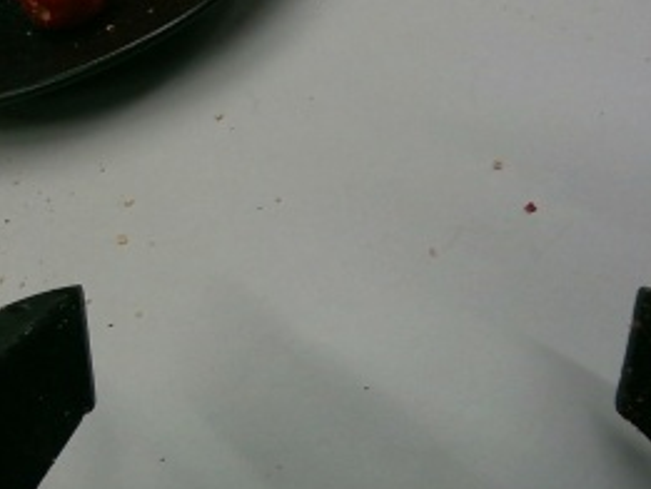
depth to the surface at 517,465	10.3 cm.
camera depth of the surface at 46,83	15.5 cm.
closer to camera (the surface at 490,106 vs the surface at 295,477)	The surface at 295,477.
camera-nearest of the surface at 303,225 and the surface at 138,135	The surface at 303,225.
